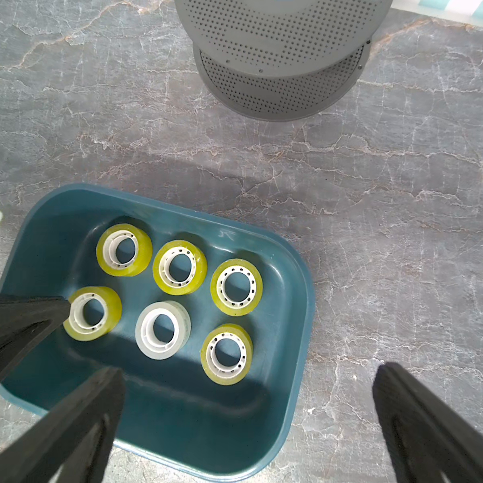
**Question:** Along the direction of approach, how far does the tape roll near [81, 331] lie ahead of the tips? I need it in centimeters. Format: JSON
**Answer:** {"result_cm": 12.4}

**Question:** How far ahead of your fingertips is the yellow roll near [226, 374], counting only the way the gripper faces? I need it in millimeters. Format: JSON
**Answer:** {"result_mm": 98}

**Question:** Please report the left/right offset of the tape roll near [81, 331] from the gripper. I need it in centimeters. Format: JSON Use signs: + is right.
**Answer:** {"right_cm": -15.7}

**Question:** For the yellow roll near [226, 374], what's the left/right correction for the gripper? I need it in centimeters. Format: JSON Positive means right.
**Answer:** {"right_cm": -2.1}

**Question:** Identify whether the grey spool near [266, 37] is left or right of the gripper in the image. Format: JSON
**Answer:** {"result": "right"}

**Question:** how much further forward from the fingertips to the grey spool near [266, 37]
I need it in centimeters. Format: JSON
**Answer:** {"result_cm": 21.4}

